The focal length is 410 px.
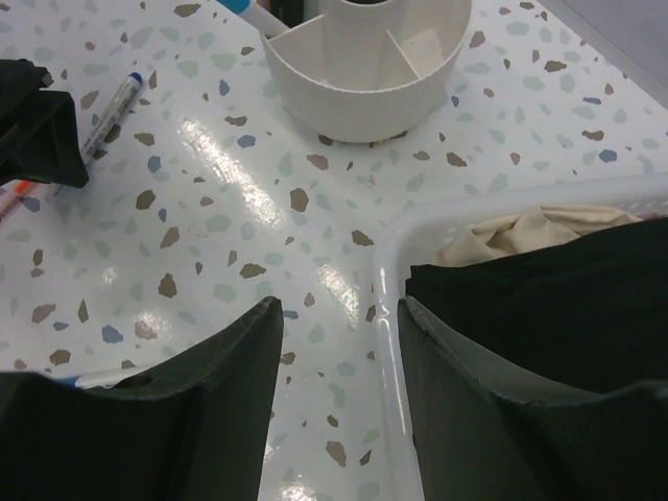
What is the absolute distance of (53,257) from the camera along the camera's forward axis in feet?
1.096

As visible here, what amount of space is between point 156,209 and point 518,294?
0.286 m

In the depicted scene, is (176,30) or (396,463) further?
(176,30)

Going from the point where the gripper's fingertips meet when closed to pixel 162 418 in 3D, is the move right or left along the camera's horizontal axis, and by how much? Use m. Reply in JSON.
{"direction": "left", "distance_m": 0.022}

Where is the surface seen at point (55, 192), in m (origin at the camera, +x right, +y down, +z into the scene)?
(-0.244, -0.055, 0.346)

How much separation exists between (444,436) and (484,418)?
27 mm

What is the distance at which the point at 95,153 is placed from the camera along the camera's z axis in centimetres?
35.3

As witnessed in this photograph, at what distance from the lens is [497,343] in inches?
8.43

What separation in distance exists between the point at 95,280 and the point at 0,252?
85 millimetres

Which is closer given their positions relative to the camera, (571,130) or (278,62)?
(278,62)

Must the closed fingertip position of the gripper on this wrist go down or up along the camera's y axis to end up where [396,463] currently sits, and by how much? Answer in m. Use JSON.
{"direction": "down", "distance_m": 0.087}

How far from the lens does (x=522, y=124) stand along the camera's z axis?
36.0 cm

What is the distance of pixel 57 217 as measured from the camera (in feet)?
1.118

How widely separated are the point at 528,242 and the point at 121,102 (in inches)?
13.62

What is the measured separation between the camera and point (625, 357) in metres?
0.192

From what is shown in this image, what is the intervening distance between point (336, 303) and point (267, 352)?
0.209m

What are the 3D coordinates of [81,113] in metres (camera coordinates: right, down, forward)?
(-0.231, -0.128, 0.361)

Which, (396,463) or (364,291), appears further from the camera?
(364,291)

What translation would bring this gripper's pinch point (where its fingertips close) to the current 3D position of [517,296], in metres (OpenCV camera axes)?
(0.092, 0.003, 0.062)

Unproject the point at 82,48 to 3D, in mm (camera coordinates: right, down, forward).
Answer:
(-239, -192, 374)

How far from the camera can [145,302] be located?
0.327 m

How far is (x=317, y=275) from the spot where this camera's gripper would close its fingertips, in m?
0.184

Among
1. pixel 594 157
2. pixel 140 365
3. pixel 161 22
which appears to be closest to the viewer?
pixel 140 365

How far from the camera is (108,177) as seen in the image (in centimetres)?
34.9

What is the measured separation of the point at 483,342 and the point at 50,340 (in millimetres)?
323

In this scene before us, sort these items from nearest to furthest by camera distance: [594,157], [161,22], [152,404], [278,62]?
1. [152,404]
2. [278,62]
3. [594,157]
4. [161,22]

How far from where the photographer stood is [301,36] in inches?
10.92
